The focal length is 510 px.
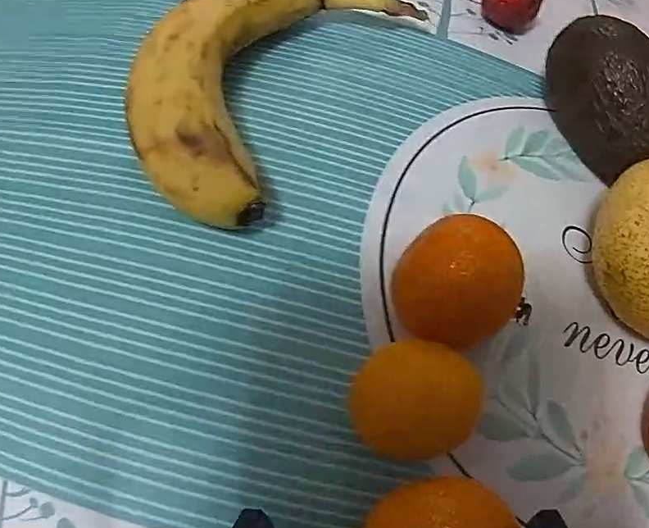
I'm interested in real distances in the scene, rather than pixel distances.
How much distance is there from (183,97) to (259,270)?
61 millimetres

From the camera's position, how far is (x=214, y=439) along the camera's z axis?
0.132 metres

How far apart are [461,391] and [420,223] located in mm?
71

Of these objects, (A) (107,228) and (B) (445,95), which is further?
(B) (445,95)

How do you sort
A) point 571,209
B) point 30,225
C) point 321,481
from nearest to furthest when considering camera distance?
1. point 321,481
2. point 30,225
3. point 571,209

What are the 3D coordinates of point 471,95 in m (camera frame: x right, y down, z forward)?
(0.061, -0.077, 0.209)

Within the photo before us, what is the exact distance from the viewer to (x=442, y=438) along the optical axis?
11.7 centimetres

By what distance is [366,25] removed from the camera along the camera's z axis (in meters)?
0.222

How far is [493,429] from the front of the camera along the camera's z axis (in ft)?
0.470

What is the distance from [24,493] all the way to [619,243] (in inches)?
7.81

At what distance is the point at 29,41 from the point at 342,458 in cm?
23.7

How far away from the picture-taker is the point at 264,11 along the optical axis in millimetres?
184

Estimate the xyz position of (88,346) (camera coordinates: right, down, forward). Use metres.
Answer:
(-0.072, 0.021, 0.140)

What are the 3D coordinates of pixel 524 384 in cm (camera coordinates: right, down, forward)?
(6.5, 3.8, 15.1)

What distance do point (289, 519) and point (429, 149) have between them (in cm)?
14.0

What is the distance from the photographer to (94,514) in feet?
0.389

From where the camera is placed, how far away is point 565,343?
0.160 metres

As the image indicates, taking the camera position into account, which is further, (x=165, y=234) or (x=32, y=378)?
(x=165, y=234)

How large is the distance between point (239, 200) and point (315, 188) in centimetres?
3.7

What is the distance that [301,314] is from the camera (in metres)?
0.152

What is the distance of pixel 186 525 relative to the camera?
0.121m

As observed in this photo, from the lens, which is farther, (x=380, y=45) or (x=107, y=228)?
(x=380, y=45)

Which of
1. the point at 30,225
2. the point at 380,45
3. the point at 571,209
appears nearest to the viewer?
the point at 30,225
